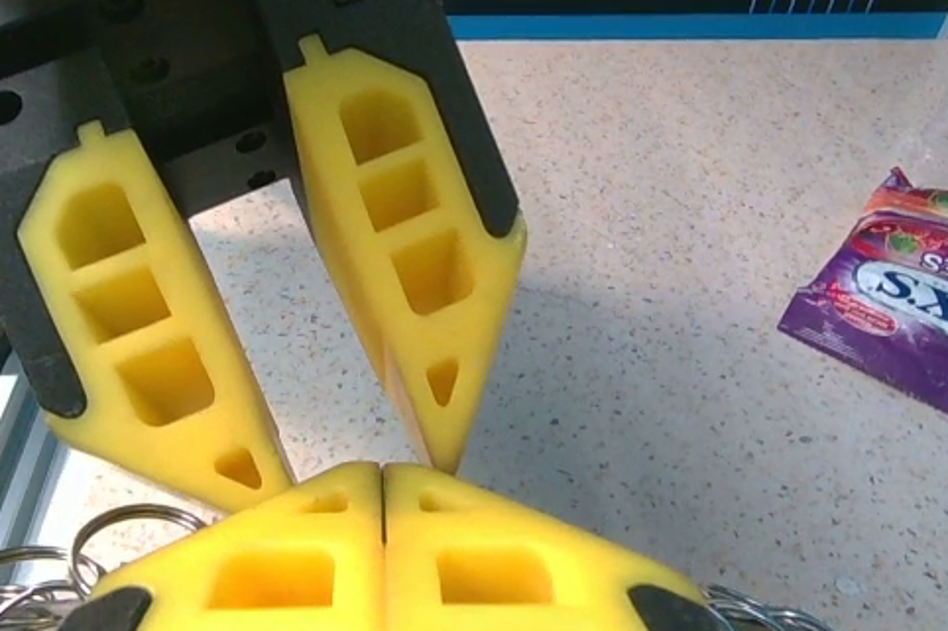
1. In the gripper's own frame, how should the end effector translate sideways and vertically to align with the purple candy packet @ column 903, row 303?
Right 9.5 inches, then down 4.7 inches.
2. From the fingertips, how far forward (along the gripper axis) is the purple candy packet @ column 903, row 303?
9.1 inches.
